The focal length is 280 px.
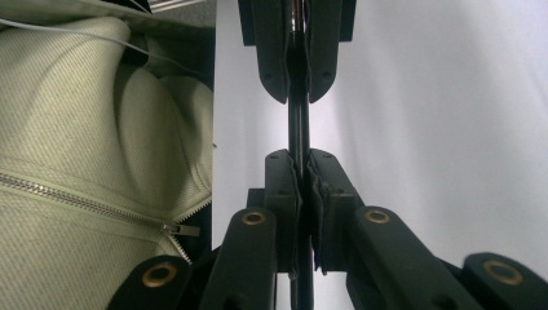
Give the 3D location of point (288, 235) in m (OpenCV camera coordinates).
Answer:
(0.004, 0.022, 0.077)

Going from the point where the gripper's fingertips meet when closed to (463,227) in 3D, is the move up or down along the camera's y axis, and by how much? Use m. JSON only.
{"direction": "down", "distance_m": 0.030}

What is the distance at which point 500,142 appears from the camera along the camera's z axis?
0.514ft

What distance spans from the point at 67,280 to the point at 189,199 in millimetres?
103

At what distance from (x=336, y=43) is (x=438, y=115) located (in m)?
0.116

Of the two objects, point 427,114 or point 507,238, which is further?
point 427,114

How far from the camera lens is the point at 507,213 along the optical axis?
144 mm

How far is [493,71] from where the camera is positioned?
172mm

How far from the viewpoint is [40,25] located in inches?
8.71

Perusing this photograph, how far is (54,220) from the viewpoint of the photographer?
167 millimetres

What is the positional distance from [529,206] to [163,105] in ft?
0.927

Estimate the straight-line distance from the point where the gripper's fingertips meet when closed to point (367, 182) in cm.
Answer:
7.0

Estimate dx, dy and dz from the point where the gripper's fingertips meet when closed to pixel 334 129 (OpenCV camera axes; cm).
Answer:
(3.0, -2.5, 6.8)

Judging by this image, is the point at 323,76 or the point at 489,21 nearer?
the point at 323,76

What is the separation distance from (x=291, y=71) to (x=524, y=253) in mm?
146

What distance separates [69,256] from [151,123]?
121 millimetres

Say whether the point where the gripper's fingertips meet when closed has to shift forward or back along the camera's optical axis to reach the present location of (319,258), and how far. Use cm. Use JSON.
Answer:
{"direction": "back", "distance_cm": 3.2}

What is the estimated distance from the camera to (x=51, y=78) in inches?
7.30

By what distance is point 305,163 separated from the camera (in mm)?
98

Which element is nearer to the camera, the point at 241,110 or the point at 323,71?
the point at 323,71

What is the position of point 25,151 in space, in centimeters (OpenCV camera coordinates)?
(-14.8, -0.2, 16.6)

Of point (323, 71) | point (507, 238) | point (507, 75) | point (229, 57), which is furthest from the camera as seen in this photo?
point (229, 57)

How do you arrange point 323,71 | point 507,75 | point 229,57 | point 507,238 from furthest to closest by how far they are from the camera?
point 229,57, point 507,75, point 507,238, point 323,71

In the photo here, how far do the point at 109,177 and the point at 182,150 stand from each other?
0.286 ft

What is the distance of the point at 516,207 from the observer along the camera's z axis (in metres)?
0.144

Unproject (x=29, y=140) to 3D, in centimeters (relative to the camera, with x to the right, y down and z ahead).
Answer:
(-14.8, -1.0, 16.9)

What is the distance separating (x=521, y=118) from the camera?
159 millimetres
